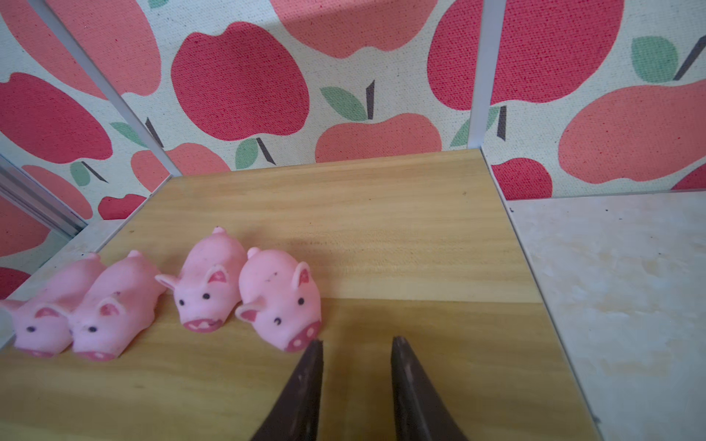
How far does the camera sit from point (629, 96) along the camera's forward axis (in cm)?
28.6

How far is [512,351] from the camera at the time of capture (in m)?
0.097

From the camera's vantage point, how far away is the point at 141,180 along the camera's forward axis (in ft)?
1.480

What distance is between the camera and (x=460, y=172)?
175 mm

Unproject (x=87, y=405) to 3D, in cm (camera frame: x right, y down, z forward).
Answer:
(-12.2, 8.3, 11.2)

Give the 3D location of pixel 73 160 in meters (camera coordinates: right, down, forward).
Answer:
(-0.499, -0.081, 0.435)

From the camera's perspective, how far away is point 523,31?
0.856 feet

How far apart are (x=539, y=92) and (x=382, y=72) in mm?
188

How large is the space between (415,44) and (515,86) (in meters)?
0.130

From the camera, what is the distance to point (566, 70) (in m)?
0.278

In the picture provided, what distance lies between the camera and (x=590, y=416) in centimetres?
8.1

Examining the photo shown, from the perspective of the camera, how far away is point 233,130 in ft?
1.204

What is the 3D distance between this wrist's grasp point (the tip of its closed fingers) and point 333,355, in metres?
0.019

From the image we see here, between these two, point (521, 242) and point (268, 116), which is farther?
point (268, 116)

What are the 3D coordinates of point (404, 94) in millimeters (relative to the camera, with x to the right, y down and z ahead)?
(61, -137, 313)

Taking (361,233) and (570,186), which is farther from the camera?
(570,186)

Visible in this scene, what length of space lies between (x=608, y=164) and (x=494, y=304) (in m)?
0.379

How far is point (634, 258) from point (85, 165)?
81.9 centimetres

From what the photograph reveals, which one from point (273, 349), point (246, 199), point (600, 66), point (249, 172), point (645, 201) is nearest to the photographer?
point (273, 349)

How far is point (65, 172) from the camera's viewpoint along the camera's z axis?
0.453m

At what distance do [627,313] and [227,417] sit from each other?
13.61 inches

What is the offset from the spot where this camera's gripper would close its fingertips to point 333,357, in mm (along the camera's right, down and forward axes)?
(-9, 10, 13)

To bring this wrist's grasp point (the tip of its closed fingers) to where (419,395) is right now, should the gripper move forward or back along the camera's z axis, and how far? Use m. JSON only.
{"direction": "back", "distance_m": 0.029}

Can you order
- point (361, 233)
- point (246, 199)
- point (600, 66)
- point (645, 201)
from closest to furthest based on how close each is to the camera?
point (361, 233), point (246, 199), point (600, 66), point (645, 201)

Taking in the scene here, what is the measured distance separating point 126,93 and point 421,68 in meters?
0.406

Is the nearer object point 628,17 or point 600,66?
point 628,17

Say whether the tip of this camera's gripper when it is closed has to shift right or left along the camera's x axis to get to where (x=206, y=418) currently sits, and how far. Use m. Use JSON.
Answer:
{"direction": "left", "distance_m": 0.060}
